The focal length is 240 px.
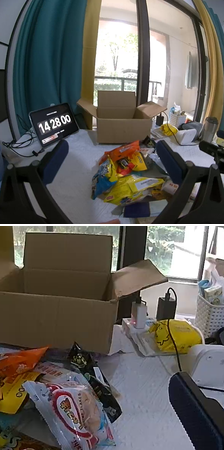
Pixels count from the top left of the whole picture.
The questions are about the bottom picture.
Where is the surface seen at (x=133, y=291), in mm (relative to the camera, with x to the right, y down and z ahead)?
(45, -91, 464)

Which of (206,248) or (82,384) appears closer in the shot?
(82,384)

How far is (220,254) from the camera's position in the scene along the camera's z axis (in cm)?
208.0

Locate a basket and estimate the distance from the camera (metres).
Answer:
(220, 317), 0.543 metres

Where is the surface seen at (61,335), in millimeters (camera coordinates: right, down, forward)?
(-99, -5, 458)

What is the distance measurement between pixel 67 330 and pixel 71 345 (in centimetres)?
3.1

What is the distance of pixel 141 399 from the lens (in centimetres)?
40.4

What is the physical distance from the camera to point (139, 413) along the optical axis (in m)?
0.37

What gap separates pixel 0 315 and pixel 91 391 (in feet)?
0.86

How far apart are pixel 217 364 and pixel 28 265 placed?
0.56m

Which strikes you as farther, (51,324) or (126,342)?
(126,342)

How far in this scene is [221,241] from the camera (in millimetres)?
2025

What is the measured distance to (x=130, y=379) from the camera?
451mm

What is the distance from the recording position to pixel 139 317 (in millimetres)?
581

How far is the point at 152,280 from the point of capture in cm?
48.3

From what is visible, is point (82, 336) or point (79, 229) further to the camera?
point (79, 229)

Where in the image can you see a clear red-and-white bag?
[79, 412]

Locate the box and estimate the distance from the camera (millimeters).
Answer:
(52, 317), 448 millimeters

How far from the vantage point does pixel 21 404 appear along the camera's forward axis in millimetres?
288

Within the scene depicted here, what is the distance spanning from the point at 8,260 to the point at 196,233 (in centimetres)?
198.6
